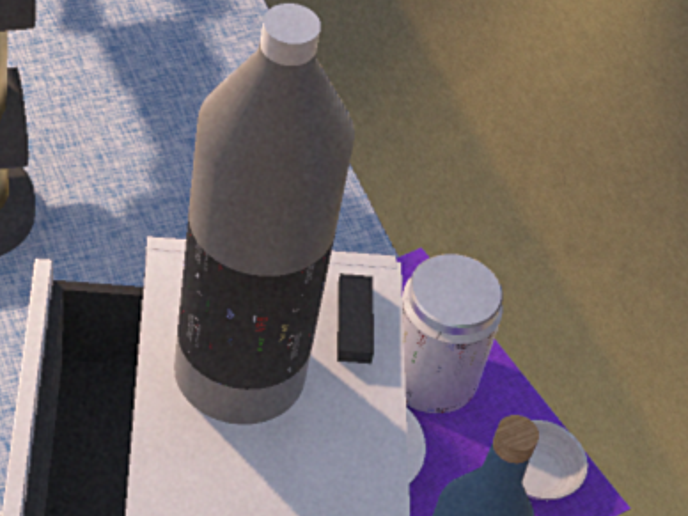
distance camera the jar seen at x=447, y=330
Answer in m. Reply in plain English.

Looks like 1.5 m.

distance camera the bottle seen at x=261, y=226
Answer in m. Reply in plain English.

Looks like 1.0 m.

distance camera pixel x=149, y=156
Answer in m. Reply in plain English.

Looks like 1.7 m.

distance camera pixel x=295, y=187
Answer in m. Reply in plain English.

Looks like 0.9 m.

